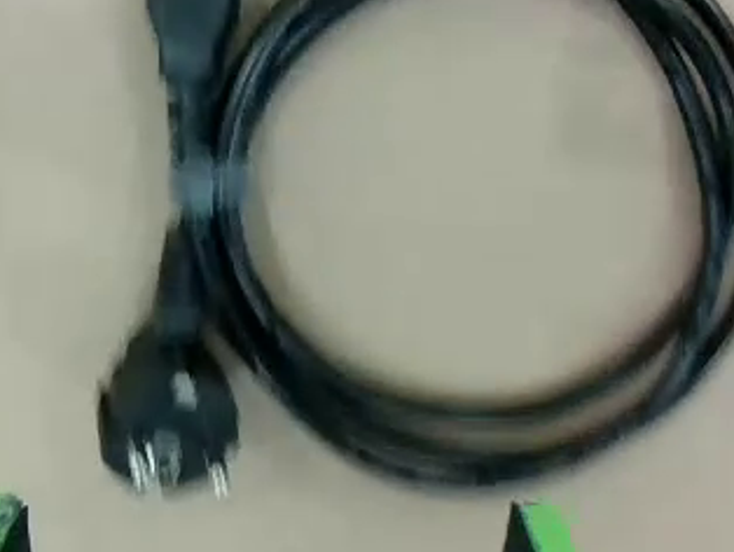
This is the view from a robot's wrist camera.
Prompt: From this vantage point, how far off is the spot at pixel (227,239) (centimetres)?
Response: about 20.5 cm

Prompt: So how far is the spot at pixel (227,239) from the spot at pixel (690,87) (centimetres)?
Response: about 12.7 cm

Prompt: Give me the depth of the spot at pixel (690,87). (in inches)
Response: about 8.2 in

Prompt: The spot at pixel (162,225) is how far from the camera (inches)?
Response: about 8.7 in

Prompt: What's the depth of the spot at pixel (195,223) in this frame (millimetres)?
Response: about 200 mm

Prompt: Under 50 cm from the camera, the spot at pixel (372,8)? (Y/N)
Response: Y

